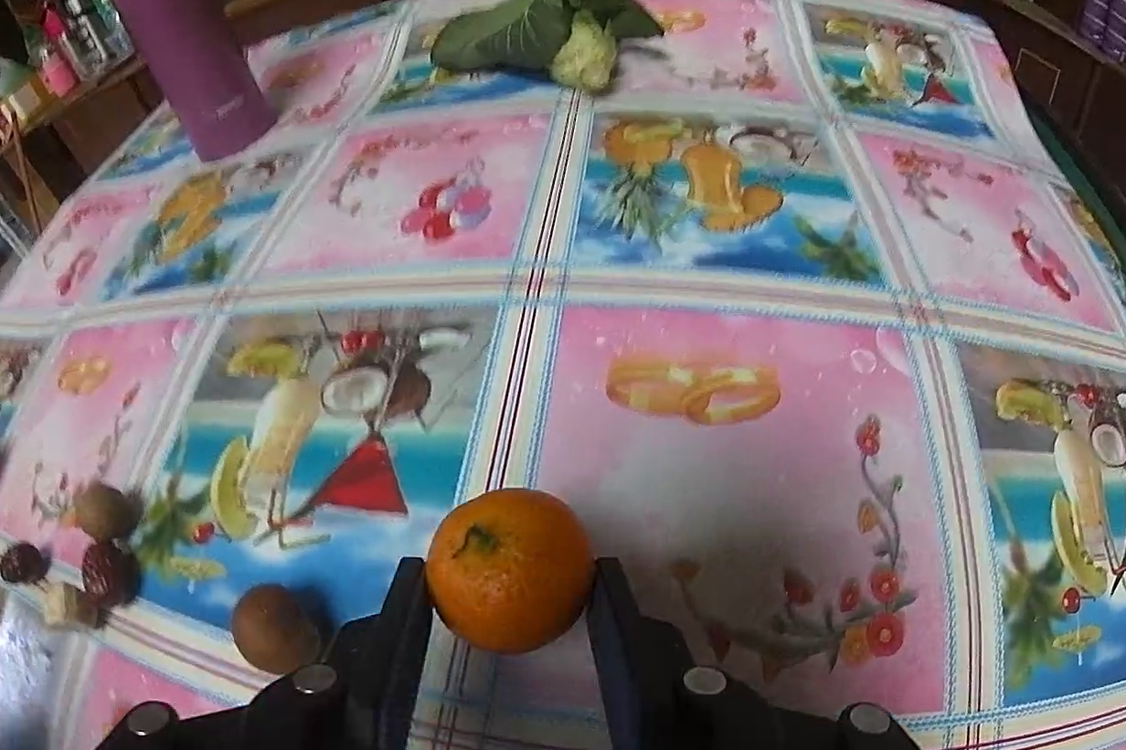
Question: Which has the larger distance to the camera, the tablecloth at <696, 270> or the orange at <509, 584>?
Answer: tablecloth

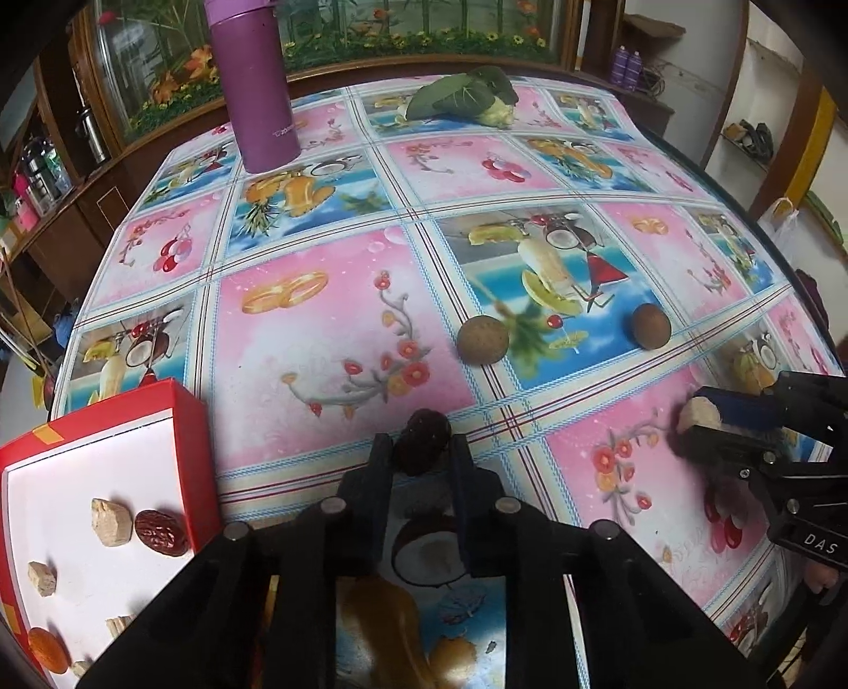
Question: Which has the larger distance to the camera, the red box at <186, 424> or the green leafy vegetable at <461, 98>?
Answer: green leafy vegetable

